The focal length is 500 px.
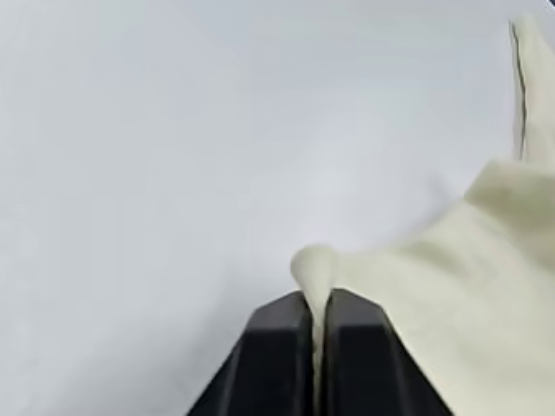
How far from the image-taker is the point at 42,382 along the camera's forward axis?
0.092 m

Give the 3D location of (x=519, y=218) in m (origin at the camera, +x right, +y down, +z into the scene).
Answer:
(0.092, 0.003, 0.182)

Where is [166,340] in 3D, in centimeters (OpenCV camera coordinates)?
(-2.3, 2.8, 10.6)

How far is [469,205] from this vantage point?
0.180 metres

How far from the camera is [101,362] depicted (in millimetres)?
98

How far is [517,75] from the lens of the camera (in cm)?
32.3

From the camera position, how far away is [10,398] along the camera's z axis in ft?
0.293

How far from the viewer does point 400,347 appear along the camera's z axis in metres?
0.069

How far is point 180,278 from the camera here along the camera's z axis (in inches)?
4.54

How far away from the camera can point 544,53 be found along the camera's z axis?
360mm

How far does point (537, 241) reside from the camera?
178 millimetres
